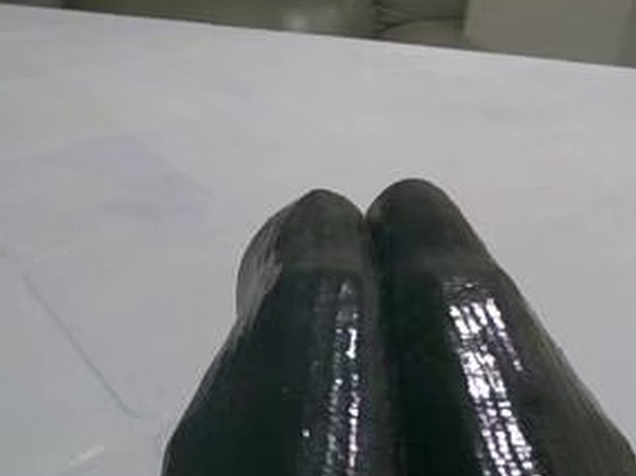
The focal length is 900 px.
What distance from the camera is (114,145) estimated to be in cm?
48.7

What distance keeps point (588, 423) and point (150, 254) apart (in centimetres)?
32.3

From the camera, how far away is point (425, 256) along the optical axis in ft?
0.254

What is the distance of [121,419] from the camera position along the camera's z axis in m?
0.277

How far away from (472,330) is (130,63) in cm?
68.4

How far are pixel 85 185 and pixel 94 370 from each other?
0.158 meters

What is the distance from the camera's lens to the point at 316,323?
0.068m

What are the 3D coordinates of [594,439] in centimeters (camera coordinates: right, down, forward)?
(1.9, 1.4, 6.5)

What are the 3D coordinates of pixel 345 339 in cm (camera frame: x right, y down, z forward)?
(0.2, 0.7, 6.7)

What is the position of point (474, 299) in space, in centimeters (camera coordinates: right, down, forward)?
(1.2, 0.5, 7.2)

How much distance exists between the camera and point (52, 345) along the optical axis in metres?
0.308

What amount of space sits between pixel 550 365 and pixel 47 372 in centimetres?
25.1

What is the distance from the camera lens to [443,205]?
0.093 m

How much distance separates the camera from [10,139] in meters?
0.478

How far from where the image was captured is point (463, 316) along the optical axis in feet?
0.231

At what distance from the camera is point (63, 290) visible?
1.121 feet

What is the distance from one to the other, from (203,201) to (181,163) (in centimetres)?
5.0
